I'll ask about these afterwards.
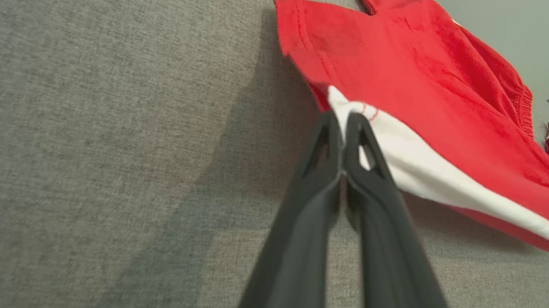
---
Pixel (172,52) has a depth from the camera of 15 cm.
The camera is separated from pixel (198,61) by 16 cm.
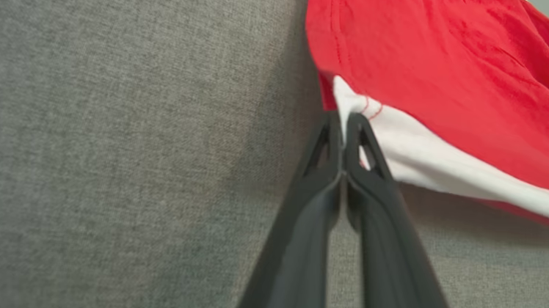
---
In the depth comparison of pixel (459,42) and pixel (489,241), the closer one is pixel (489,241).
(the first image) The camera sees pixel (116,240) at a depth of 12 cm.
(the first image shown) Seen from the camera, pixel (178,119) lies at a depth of 15 cm.
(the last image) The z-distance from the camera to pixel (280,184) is 14 cm.
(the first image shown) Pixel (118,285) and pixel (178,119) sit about 6 cm from each other.
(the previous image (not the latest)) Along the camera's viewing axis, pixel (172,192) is 14 cm out.
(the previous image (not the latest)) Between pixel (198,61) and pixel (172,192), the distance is 6 cm.
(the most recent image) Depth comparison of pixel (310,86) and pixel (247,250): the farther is pixel (310,86).
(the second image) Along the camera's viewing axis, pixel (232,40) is 15 cm out.
